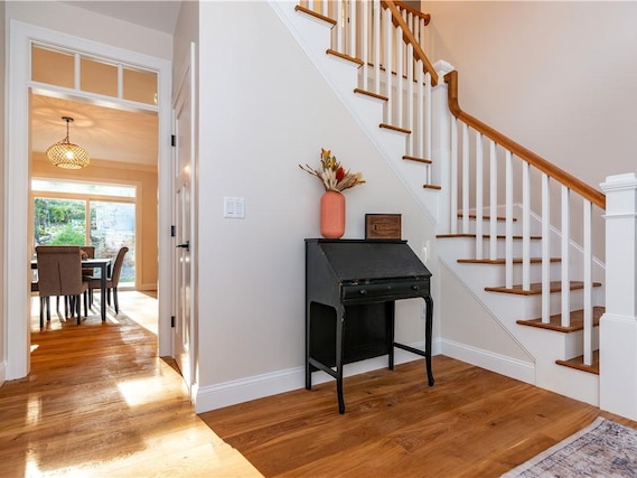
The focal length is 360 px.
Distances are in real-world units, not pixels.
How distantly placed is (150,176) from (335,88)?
6.61m

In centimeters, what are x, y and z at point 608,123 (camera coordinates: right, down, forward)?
(225, -90, 276)

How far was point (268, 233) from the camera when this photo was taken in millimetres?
2129

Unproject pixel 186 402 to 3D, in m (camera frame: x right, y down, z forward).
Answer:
(-0.75, 0.93, 2.05)

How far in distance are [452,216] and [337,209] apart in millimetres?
1202

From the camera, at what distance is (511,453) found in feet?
4.90

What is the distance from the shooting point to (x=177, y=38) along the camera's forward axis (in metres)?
2.77

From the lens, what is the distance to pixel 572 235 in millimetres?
2981

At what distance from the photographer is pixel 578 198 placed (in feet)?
9.56

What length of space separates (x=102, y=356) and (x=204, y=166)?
2.01 metres

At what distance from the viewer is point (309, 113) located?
231 centimetres

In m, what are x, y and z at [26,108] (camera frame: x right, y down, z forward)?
(-1.99, -0.89, 2.48)

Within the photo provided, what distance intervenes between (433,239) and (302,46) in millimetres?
1704

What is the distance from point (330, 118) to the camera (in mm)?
2390

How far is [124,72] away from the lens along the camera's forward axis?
2.83 m

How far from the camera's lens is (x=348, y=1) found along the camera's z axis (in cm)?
295

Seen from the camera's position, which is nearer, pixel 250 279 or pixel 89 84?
pixel 250 279

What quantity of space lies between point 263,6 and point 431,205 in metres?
1.82

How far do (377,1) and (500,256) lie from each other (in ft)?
7.32
